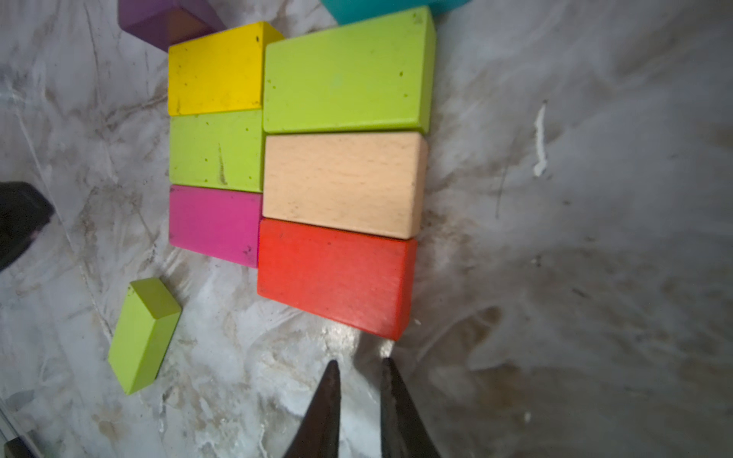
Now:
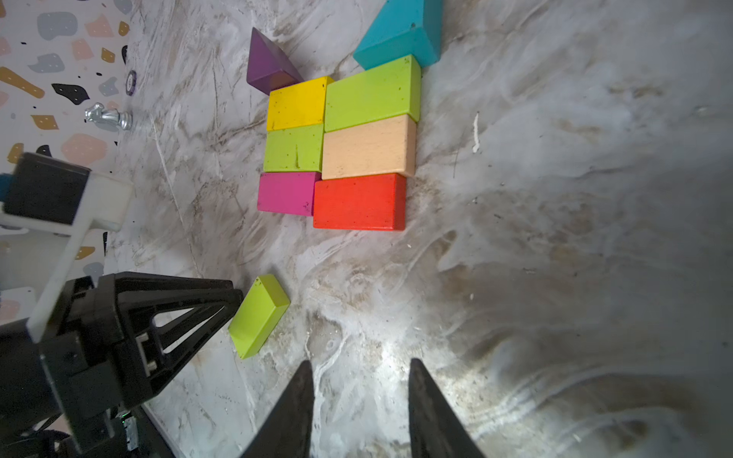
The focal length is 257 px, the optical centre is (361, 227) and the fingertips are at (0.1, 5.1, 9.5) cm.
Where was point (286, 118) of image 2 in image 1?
[199, 95]
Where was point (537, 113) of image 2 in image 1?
[667, 111]
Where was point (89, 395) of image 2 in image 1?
out of view
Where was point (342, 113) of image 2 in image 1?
[294, 105]
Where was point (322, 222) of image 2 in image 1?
[273, 293]
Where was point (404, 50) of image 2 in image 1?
out of view
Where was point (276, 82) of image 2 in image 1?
[177, 30]
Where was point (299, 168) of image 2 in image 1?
[227, 185]
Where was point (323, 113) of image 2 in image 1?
[261, 94]
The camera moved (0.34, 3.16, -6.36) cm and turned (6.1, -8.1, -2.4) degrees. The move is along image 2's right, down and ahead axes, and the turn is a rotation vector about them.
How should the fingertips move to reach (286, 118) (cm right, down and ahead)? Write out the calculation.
In image 1: (199, 95)
Lens distortion: small
With the camera's turn undone = (199, 95) rotated by (-6.1, 8.1, 2.4) degrees = (256, 131)
Disparity in x = 256 - 286 = -30 px
Pixels from centre = 256 - 361 = -105 px
Depth = (focal length * move right - pixels from centre * move ahead) / disparity = (257 * 0.34 - (-105) * (-6.36)) / (-30) = (87.38 - 667.8) / (-30) = -580.42 / (-30) = 19.3 cm
Right of the camera: about -5.6 cm
Down from the camera: about -7.7 cm
Offset = (right, down, depth) - fingertips = (-5.6, -7.7, 19.3) - (0.1, 5.1, 9.5) = (-5.7, -12.8, 9.8) cm
Between the fingers? no
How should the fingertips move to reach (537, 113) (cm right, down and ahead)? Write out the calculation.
In image 1: (667, 111)
Lens distortion: small
With the camera's turn undone = (667, 111) rotated by (-6.1, 8.1, 2.4) degrees = (761, 138)
Disparity in x = 761 - 537 = 224 px
Pixels from centre = 761 - 361 = 400 px
Depth = (focal length * move right - pixels from centre * move ahead) / disparity = (257 * 0.34 - 400 * (-6.36)) / 224 = (87.38 - (-2544)) / 224 = 2631.38 / 224 = 11.7 cm
Right of the camera: about 8.0 cm
Down from the camera: about -4.8 cm
Offset = (right, down, depth) - fingertips = (8.0, -4.8, 11.7) - (0.1, 5.1, 9.5) = (7.9, -9.9, 2.2) cm
Between the fingers? no
